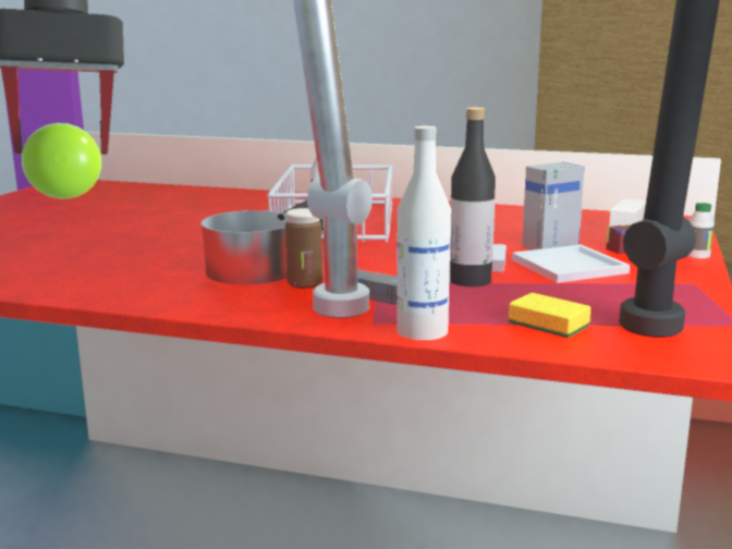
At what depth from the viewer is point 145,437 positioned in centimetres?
264.4

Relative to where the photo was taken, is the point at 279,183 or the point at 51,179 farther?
the point at 279,183

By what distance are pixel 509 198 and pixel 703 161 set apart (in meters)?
0.46

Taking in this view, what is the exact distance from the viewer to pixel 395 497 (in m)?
2.38

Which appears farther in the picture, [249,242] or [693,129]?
[249,242]

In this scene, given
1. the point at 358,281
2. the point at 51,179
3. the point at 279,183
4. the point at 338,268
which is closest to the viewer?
the point at 51,179

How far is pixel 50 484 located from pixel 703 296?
6.266ft

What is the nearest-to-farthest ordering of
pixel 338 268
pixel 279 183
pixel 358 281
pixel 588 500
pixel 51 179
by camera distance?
1. pixel 51 179
2. pixel 338 268
3. pixel 358 281
4. pixel 279 183
5. pixel 588 500

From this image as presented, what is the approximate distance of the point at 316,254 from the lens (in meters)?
1.44

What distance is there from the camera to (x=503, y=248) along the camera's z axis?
1.60 m

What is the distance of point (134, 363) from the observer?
2.58 m

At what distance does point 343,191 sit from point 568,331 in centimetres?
38.8

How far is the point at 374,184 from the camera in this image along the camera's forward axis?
217.9 centimetres

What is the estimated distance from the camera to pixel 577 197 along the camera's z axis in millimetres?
1663

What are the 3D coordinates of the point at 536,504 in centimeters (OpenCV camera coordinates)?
(46.7, 63.2, 230.0)

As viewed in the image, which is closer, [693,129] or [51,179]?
[51,179]

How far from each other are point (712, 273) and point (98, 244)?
3.947ft

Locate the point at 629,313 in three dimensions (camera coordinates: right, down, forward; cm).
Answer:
(38.7, 5.7, 123.1)

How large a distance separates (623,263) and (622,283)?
0.272 feet

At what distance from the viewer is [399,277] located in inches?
47.78

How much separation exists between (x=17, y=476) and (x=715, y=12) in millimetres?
2252

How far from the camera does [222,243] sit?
145.8 centimetres

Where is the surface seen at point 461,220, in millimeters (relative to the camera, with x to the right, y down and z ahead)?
(162, -92, 1425)
